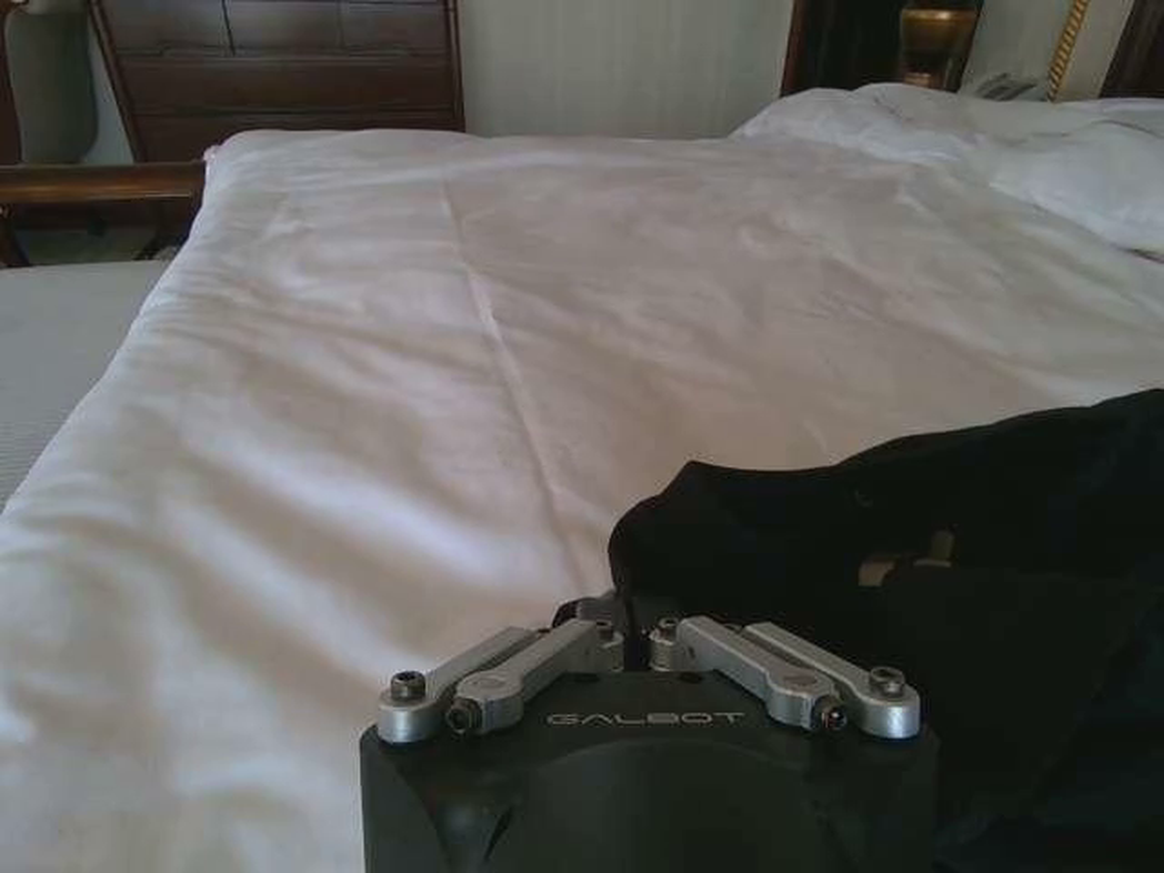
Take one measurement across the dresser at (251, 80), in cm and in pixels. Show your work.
Physical span ≈ 113.4 cm
Edge pixels: (111, 80), (459, 80)
Span in pixels = 459 − 111 = 348 px
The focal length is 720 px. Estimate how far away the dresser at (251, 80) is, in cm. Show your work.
Distance = focal length × physical span / span in pixels = 720 × 113.4 / 348 = 234.6 cm
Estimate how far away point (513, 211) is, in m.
0.853
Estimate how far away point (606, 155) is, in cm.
117.4
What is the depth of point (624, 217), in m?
0.851
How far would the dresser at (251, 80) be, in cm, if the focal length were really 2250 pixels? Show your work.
Distance = focal length × physical span / span in pixels = 2250 × 113.4 / 348 = 733.2 cm
